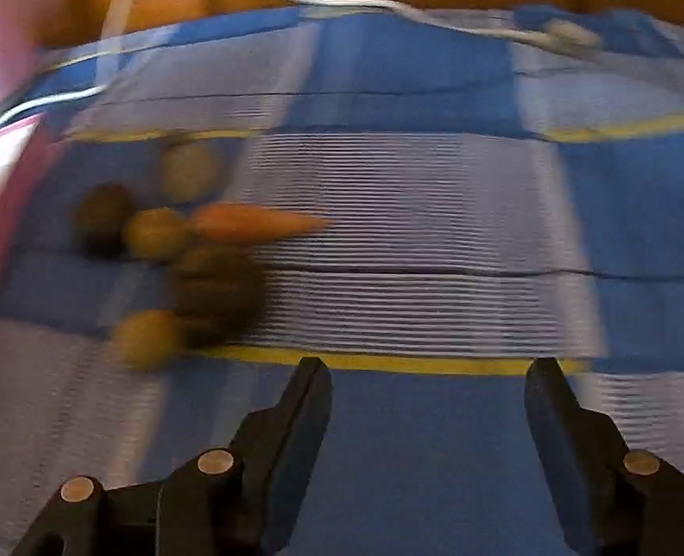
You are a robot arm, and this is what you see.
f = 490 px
**Report the depth value at point (502, 494). I need it in cm. Return JSON.**
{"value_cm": 14.0}

**How do point (519, 332) and point (137, 216) compare, which is closer to the camera? Return JSON.**
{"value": "point (519, 332)"}

**How far is point (167, 109) from me, looking through this camera in cm? Return JSON.**
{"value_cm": 33.0}

**Next: point (493, 0) or point (269, 197), which is closer to the camera? Return JSON.**
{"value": "point (269, 197)"}

